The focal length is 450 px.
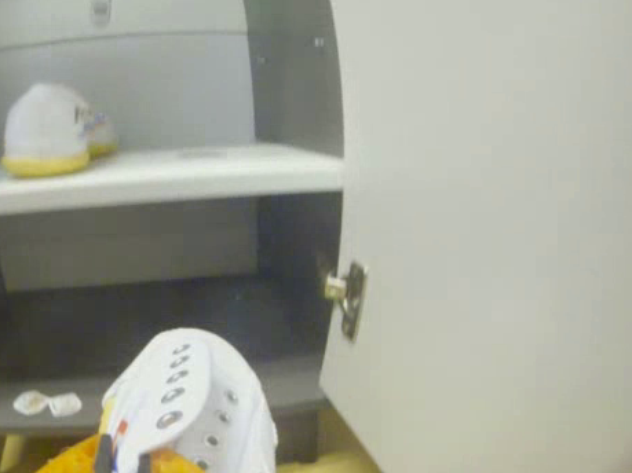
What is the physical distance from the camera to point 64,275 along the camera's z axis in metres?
0.495

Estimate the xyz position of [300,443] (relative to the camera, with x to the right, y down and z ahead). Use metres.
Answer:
(0.001, 0.230, 0.408)

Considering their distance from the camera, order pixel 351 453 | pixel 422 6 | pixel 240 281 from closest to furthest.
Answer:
1. pixel 422 6
2. pixel 351 453
3. pixel 240 281

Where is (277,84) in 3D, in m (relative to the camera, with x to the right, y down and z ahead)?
(-0.029, -0.181, 0.451)

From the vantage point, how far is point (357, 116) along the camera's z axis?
300 millimetres

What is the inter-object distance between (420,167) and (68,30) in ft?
1.449

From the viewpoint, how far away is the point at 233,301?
515mm

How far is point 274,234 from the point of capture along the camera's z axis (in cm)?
52.4

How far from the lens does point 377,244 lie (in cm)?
29.4

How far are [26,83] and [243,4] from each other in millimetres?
290

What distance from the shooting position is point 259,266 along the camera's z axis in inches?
23.13

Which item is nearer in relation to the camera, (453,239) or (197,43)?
(453,239)

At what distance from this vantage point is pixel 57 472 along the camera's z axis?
0.316 ft

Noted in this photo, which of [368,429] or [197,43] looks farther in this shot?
[197,43]

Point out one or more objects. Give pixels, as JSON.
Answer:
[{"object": "door", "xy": [530, 204]}]

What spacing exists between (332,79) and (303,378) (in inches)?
10.95

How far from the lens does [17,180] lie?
258 mm

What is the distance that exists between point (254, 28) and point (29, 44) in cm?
26.8
